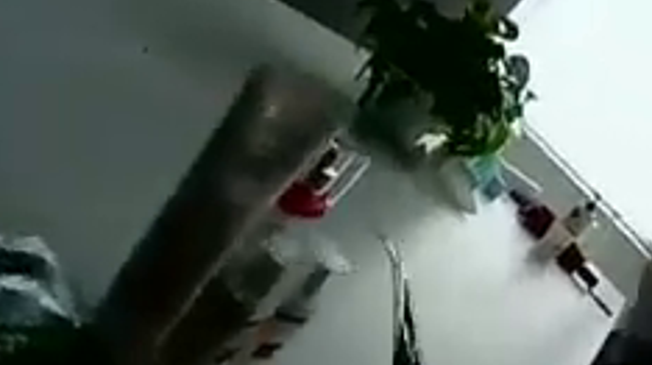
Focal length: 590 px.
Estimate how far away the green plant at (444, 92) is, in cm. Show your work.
Real size: about 28.3 cm
Endpoints: (442, 10), (446, 152)
Size in pixels = sqrt((446 - 442)^2 + (152 - 10)^2) = 142 px
Depth = focal length * real size / size in pixels = 590 * 28.3 / 142 = 117.6 cm
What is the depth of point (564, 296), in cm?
117.9
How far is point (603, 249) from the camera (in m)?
2.274
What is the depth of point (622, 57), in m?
2.431
